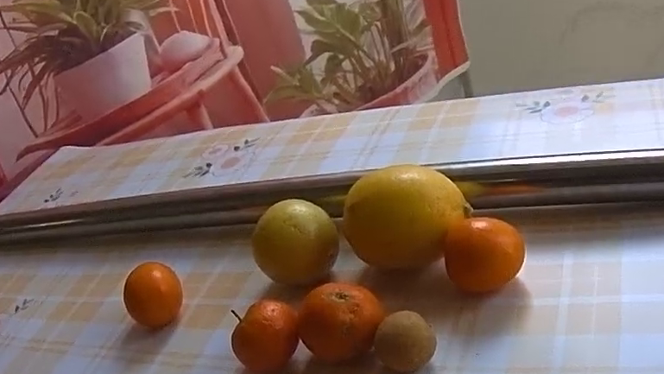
Compared with panning left, does panning the camera right carry more or less chance of the orange at [483, 249] blocking the middle of the view?
A) less
B) more

B

If arms enter from the left and right edges of the photo and the nearer arm always does the grasp, should the left arm take the orange at [483, 249]?
A) yes
B) no

B

